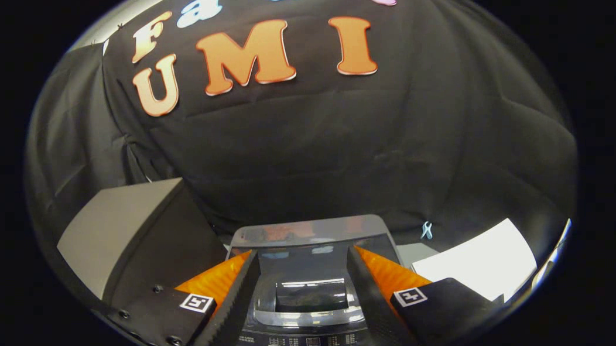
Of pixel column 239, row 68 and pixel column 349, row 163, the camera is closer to pixel column 239, row 68.
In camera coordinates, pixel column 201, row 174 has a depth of 950 mm.
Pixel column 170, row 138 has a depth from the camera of 820 mm.
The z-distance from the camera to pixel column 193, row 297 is 60 mm.
